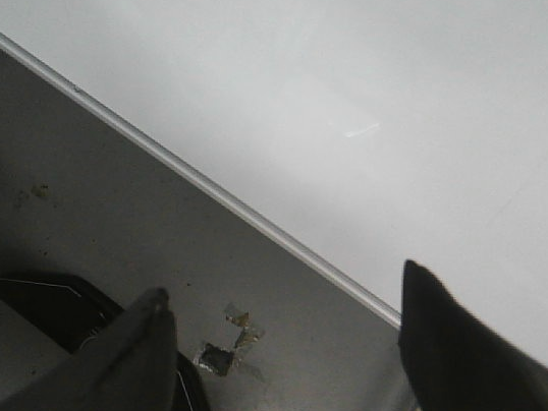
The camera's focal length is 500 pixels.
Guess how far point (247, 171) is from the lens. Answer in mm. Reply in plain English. Point (247, 171) appears at a camera distance of 434 mm.
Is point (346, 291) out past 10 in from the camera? yes
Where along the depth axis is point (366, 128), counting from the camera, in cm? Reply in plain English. Point (366, 128) sits 35.4 cm from the camera.
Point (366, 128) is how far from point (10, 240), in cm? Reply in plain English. The distance of point (10, 240) from point (366, 128) is about 101.9 cm.
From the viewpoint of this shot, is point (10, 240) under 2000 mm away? yes
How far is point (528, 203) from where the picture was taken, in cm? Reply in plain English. The distance between the lens and point (528, 203) is 32.9 cm.
